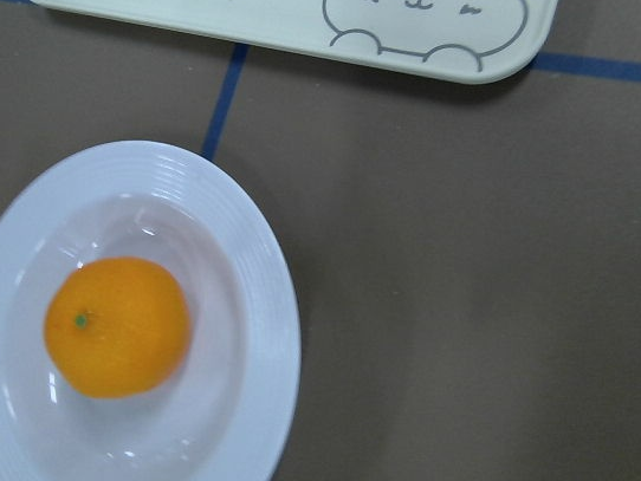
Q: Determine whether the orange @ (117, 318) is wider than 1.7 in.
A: Yes.
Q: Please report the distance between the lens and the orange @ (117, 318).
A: Roughly 10.5 in.
